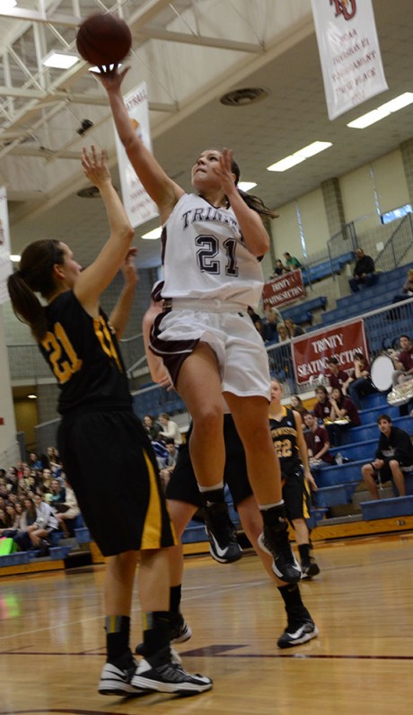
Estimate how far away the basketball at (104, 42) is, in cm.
337.1
